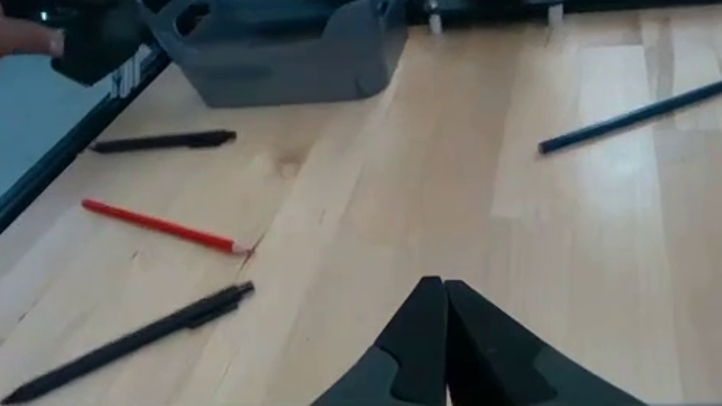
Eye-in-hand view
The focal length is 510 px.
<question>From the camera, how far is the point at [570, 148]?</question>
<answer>It's roughly 315 millimeters from the lens.</answer>
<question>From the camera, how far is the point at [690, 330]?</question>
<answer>It's roughly 213 millimeters from the lens.</answer>
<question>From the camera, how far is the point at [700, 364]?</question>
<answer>It's roughly 201 millimeters from the lens.</answer>
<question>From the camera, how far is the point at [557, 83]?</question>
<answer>It's roughly 365 millimeters from the lens.</answer>
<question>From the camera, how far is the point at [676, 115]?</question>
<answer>It's roughly 310 millimeters from the lens.</answer>
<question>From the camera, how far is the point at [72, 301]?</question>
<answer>It's roughly 336 millimeters from the lens.</answer>
